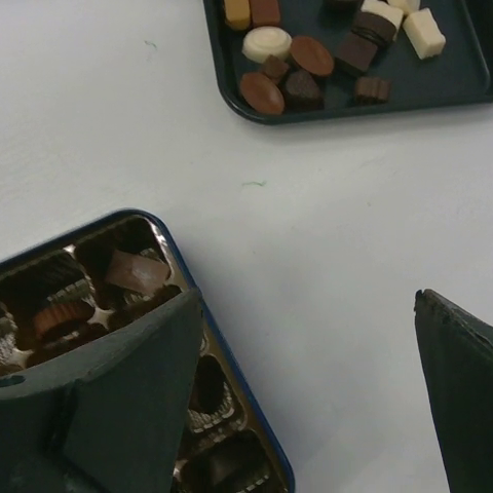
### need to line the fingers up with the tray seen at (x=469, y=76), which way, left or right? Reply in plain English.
To reach the tray seen at (x=469, y=76), the hand has to go right.

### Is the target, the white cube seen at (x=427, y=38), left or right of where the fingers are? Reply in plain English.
With the gripper as reference, the white cube seen at (x=427, y=38) sits to the right.

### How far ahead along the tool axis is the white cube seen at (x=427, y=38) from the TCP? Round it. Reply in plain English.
The axial distance from the jaws to the white cube seen at (x=427, y=38) is 0.27 metres.

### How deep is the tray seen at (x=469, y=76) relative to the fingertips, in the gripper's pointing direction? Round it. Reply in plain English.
In the gripper's forward direction, the gap from the tips to the tray seen at (x=469, y=76) measures 0.26 metres.

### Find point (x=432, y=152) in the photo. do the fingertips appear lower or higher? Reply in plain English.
The fingertips are lower in the photo.

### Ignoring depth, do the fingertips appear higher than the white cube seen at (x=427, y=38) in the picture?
No.

